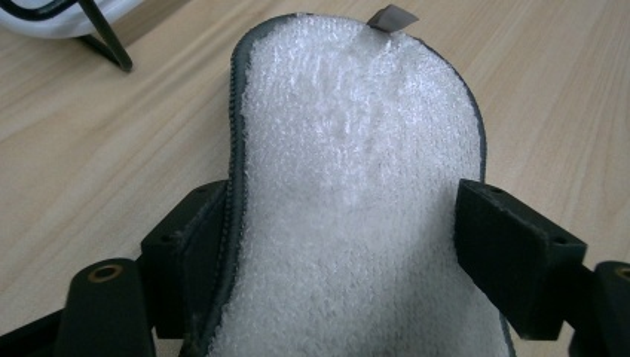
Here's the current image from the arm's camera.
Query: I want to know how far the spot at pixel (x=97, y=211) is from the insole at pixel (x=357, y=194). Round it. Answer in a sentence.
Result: From the spot at pixel (x=97, y=211) to the insole at pixel (x=357, y=194) it is 3 inches.
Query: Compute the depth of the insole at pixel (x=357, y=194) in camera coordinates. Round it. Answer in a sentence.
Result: The distance between the lens and the insole at pixel (x=357, y=194) is 4 inches.
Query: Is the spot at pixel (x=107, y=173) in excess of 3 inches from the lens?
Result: Yes.
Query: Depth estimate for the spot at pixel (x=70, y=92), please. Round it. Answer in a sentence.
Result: The spot at pixel (x=70, y=92) lies at roughly 5 inches from the camera.
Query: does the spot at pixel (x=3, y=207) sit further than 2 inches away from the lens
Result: Yes.
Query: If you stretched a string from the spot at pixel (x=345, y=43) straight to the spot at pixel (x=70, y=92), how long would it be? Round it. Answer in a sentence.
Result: A string stretched from the spot at pixel (x=345, y=43) to the spot at pixel (x=70, y=92) would measure 4 inches.
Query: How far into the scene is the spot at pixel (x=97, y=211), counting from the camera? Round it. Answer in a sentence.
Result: The spot at pixel (x=97, y=211) is at a depth of 4 inches.
